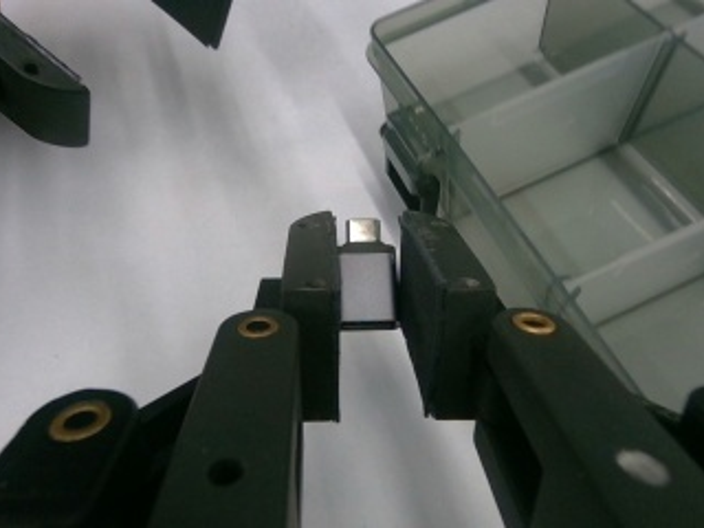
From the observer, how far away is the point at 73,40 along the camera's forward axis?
24.2 cm

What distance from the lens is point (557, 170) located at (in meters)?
0.156

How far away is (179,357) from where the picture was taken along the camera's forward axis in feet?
0.487

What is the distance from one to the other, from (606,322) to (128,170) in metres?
0.178

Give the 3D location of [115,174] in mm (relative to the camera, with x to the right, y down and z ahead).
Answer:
(-96, -36, 191)

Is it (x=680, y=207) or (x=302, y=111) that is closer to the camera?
(x=680, y=207)

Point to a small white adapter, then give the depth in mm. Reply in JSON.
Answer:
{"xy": [370, 289], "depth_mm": 95}

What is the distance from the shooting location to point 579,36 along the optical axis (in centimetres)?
15.5

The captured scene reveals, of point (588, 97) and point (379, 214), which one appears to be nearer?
point (588, 97)

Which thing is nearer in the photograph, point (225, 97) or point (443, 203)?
point (443, 203)

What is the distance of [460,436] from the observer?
0.411 ft

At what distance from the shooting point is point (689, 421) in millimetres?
54

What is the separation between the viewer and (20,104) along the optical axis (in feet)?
0.352

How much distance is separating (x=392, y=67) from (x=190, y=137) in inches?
3.86

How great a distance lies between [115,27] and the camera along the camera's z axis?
24.1cm

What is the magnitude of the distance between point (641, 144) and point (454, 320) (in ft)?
0.397

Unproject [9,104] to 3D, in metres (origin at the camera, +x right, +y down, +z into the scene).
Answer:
(-0.081, -0.038, 0.109)

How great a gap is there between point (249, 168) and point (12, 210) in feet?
0.342
